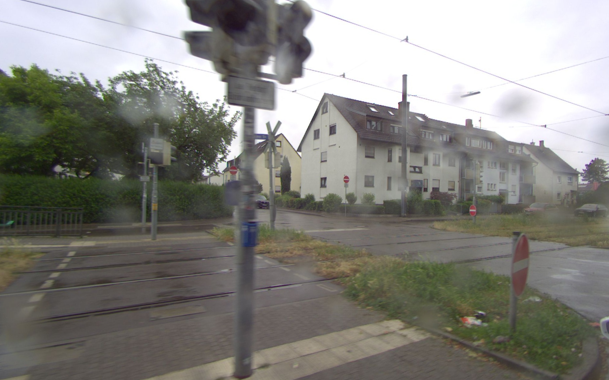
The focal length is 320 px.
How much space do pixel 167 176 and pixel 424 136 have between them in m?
28.3

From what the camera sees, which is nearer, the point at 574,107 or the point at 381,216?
the point at 574,107

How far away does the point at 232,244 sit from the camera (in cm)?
982

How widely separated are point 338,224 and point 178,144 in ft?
46.0

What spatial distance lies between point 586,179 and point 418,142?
22.0 m

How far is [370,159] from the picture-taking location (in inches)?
1241

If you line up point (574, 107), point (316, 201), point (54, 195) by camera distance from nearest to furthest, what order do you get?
1. point (574, 107)
2. point (54, 195)
3. point (316, 201)

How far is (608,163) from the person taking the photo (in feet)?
37.6

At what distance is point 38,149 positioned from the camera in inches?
565

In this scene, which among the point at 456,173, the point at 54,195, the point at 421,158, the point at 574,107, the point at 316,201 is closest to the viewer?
the point at 574,107

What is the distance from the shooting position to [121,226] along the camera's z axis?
14616 millimetres

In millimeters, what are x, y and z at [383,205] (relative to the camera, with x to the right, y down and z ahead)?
(6606, 1231, 26443)

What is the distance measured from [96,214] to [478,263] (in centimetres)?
1992

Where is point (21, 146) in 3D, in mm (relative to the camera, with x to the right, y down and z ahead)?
(-12592, -1835, 14316)

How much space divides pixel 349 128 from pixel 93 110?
70.9 ft

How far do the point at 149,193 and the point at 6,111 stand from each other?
772 centimetres

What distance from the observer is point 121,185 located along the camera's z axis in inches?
635

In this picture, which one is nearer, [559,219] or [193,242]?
[193,242]

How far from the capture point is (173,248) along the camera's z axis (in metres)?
10.4

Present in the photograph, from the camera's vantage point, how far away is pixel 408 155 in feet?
111

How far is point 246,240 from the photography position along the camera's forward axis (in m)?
10.3

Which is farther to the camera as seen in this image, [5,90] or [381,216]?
[381,216]

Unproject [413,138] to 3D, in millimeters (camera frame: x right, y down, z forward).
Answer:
(11682, -5263, 33994)
